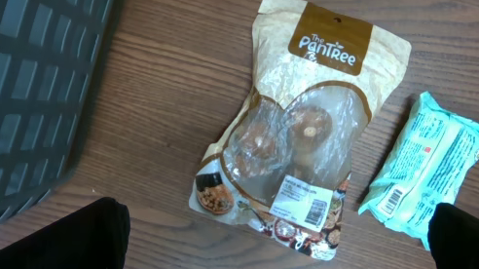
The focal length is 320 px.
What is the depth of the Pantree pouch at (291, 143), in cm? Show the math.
True span ≈ 21.7 cm
Endpoints: (258, 231), (341, 15)
Span in the image = √((341 - 258)² + (231 - 15)²) = 231 px
Depth = focal length × true span / span in the image = 320 × 21.7 / 231 = 30.1 cm
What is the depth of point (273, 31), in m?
0.296
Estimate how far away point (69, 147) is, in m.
0.276
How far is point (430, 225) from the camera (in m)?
0.096
